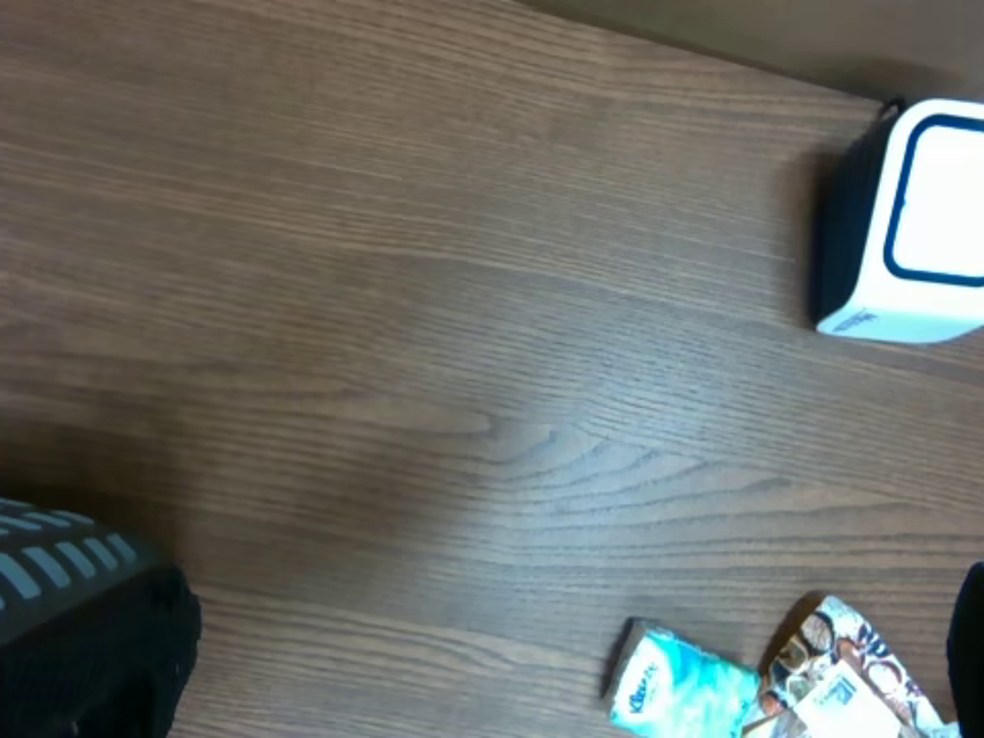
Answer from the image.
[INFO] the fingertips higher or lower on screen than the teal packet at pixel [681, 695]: Higher.
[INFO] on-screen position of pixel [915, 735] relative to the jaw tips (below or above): Below.
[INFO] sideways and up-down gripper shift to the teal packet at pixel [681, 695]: 7.9 cm right and 24.6 cm down.
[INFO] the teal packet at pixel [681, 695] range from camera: 36.1 cm.
